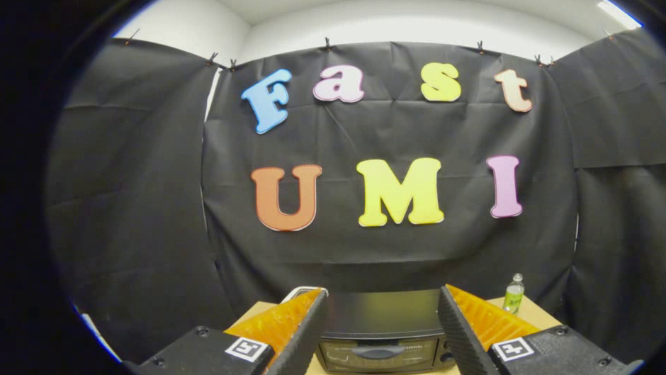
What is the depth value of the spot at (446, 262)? approximately 76.9 cm
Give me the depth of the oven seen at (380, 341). approximately 33.6 cm
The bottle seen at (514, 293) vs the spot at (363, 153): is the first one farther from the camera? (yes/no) no
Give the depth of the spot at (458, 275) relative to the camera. approximately 75.3 cm
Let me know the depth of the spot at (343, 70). approximately 95.9 cm
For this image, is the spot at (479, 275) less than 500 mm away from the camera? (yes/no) no
